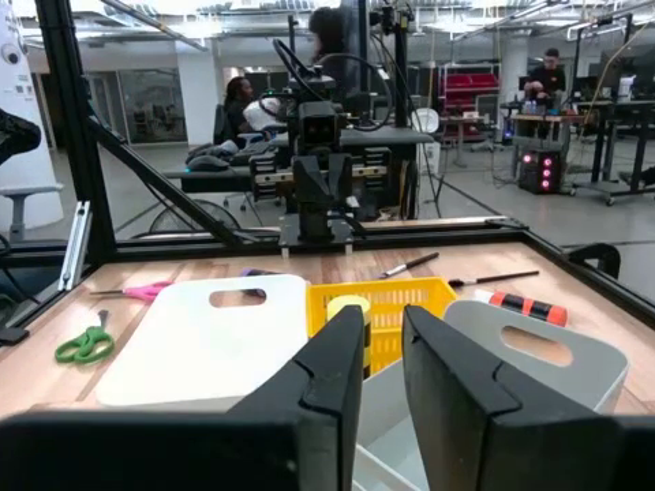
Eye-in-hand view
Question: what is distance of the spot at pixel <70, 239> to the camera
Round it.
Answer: 2 ft

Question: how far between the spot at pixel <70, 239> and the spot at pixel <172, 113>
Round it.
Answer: 15 ft

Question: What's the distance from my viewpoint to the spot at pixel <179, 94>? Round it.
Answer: 16 ft

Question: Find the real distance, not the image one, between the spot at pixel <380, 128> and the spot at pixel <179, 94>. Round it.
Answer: 13 ft

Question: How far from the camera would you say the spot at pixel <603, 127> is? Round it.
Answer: 14 ft

